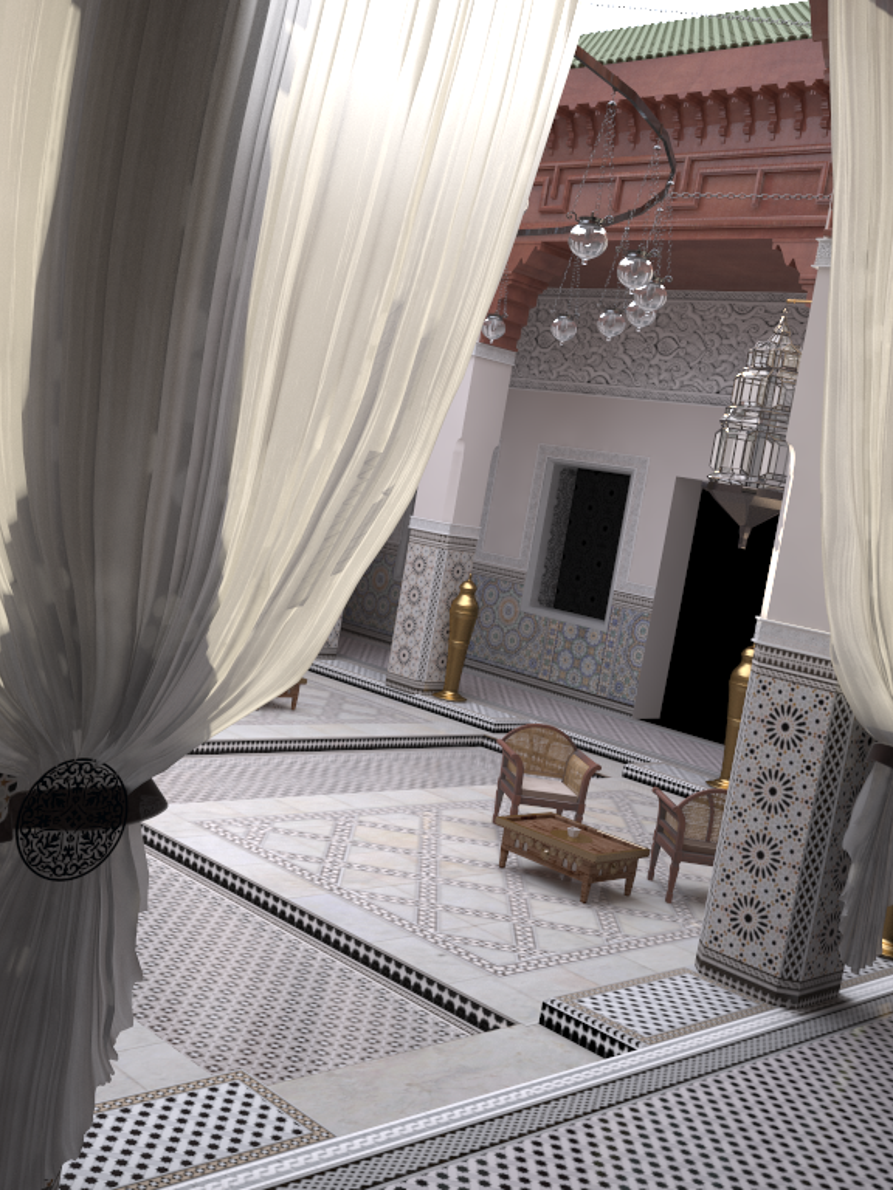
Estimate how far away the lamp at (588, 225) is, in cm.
273.4
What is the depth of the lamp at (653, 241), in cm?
330.2
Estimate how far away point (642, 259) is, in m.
3.564
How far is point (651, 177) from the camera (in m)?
2.960
